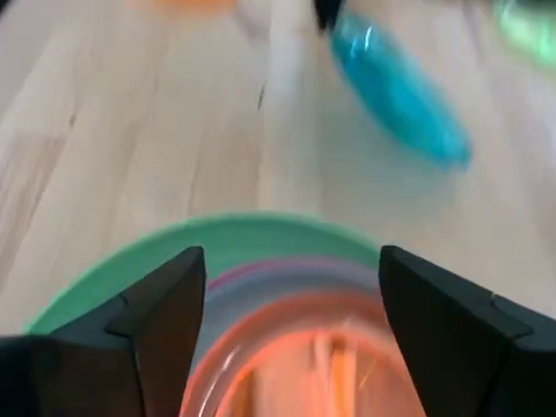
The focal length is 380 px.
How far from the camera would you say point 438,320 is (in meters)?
0.079

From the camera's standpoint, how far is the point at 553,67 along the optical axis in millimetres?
458

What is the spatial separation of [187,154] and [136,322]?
0.223 m

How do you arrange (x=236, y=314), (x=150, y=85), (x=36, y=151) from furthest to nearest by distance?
(x=150, y=85) → (x=36, y=151) → (x=236, y=314)

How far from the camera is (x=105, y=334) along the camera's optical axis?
5.8 cm

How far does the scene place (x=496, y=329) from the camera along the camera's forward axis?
2.54 inches

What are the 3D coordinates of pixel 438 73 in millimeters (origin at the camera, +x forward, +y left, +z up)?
(404, -167, 141)

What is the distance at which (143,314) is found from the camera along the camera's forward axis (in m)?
0.065

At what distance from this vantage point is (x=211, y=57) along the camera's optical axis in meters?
0.336

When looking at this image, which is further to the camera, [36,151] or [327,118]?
[327,118]

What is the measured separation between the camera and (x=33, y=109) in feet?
0.857

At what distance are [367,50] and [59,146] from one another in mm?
222

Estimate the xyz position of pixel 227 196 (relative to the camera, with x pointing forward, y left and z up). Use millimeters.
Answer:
(262, 36, 8)

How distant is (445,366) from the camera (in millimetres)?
78

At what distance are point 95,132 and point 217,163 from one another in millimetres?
91

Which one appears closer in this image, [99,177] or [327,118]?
[99,177]

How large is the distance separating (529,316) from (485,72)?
0.433m
